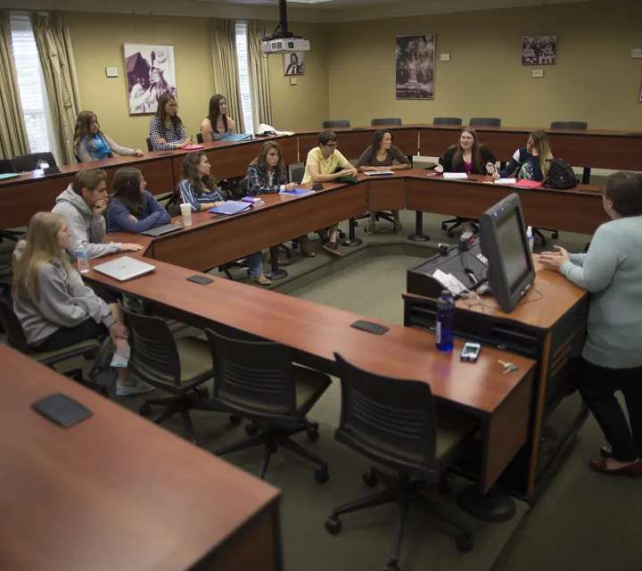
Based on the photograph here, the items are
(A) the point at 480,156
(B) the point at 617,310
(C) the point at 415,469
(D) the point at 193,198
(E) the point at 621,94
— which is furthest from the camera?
(E) the point at 621,94

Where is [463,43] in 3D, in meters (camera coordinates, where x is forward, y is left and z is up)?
(9.96, -2.42, 4.11)

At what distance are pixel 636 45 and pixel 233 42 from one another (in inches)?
243

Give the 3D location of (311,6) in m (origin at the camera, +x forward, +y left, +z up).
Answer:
(10.64, 0.17, 5.06)

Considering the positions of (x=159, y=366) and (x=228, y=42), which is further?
(x=228, y=42)

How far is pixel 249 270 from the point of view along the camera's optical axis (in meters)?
5.38

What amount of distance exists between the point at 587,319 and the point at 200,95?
822 cm

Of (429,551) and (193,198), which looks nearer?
(429,551)

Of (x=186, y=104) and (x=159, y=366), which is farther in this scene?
(x=186, y=104)

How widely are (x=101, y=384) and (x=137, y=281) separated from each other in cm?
64

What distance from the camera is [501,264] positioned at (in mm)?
2438

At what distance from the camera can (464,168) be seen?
20.1 feet

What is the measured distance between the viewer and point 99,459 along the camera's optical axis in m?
1.54

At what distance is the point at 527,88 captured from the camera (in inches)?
375

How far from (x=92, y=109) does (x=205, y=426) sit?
21.1 feet

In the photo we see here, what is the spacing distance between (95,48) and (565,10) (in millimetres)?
6871

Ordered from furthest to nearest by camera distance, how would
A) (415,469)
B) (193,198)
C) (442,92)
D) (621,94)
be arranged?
(442,92), (621,94), (193,198), (415,469)

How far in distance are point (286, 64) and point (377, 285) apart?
657cm

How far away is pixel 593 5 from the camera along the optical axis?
8.59 metres

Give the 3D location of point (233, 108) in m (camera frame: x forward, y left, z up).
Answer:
(9.95, 1.49, 3.00)

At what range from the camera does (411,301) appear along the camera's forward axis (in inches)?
108

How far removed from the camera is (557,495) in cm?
273

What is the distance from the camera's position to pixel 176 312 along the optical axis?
323 cm
